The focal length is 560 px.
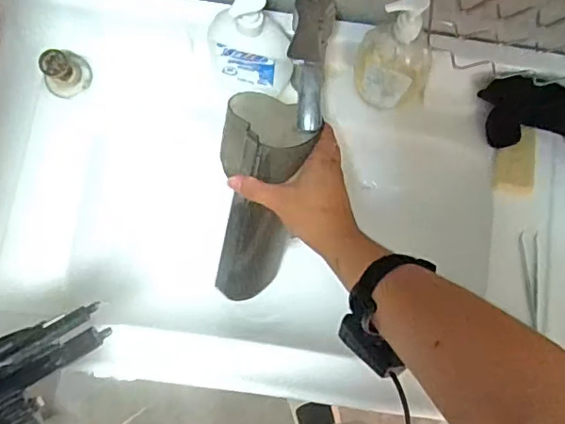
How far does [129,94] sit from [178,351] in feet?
1.17

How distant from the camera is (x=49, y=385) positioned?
1.43m

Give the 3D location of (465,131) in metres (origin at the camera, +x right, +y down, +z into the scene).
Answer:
(0.249, -0.110, 0.743)

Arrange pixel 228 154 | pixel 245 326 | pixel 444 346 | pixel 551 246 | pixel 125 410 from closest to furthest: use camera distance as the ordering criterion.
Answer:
pixel 444 346 → pixel 228 154 → pixel 551 246 → pixel 245 326 → pixel 125 410

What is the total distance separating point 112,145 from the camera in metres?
0.78

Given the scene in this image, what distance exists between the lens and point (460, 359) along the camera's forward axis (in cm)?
38.7

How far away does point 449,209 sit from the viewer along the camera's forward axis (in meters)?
0.76

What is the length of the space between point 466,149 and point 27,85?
588 millimetres

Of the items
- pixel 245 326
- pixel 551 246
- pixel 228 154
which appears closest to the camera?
pixel 228 154

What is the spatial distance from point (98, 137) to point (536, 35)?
0.58m

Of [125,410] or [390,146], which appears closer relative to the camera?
[390,146]

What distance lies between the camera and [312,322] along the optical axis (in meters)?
0.78

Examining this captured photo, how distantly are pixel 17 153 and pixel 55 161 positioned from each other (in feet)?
0.15

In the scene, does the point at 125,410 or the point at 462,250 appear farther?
the point at 125,410

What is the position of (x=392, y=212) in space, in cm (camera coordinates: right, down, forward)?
(16.3, 0.0, 81.7)

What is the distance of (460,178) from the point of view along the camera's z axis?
75.1 centimetres

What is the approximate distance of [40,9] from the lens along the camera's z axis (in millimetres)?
734

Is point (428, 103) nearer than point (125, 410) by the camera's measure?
Yes

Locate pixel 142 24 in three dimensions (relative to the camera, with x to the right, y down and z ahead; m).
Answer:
(-0.189, -0.256, 0.764)

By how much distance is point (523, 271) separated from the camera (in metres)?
0.72

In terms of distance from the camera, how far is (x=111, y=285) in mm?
756

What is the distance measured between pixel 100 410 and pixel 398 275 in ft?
3.96

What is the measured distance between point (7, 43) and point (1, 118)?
0.314 feet
